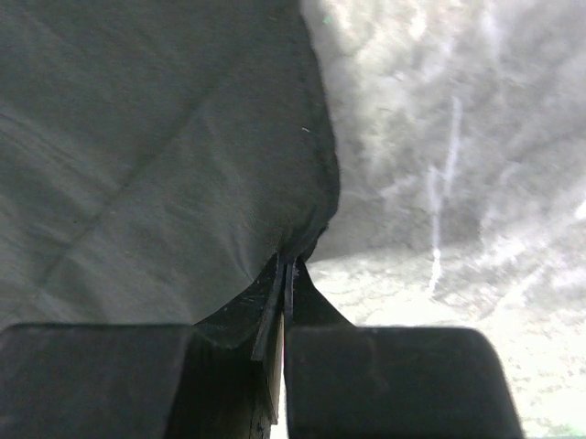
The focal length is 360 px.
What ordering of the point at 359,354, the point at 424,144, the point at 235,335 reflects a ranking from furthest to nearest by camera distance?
the point at 424,144 → the point at 235,335 → the point at 359,354

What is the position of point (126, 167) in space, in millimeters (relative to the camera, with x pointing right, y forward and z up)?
(-72, 149, 21)

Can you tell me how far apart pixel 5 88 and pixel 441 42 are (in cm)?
15.9

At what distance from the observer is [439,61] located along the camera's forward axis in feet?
0.323

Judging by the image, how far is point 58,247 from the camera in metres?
0.191

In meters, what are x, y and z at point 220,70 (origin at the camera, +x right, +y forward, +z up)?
(-0.026, 0.116, 0.048)

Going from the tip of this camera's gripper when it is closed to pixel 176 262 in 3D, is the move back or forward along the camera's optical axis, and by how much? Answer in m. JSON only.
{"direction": "forward", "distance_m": 0.026}

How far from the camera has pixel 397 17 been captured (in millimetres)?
95

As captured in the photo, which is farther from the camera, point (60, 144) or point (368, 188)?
point (60, 144)

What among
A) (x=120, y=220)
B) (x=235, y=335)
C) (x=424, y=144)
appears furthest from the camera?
(x=120, y=220)

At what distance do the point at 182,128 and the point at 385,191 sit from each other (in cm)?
7.7

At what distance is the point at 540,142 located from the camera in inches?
4.12

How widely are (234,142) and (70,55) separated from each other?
65 millimetres

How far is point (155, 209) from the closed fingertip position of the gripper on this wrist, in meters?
0.064

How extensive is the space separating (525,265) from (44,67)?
191mm

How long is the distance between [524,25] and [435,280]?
93 mm

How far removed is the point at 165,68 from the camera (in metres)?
0.120

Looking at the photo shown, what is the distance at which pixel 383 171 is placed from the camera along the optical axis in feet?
0.400

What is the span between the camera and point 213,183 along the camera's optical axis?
0.467ft

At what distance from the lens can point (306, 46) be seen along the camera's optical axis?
105mm

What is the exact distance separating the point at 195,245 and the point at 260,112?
7.4cm

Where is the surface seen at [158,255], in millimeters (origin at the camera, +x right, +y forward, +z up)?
(-69, 175, -19)

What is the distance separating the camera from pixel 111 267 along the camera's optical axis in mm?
190

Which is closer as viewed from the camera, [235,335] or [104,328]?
[104,328]

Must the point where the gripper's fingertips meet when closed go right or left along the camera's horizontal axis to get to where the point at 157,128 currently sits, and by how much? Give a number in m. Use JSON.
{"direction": "left", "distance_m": 0.048}

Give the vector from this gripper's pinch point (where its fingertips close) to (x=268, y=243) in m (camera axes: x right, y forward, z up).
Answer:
(-0.008, 0.003, 0.007)
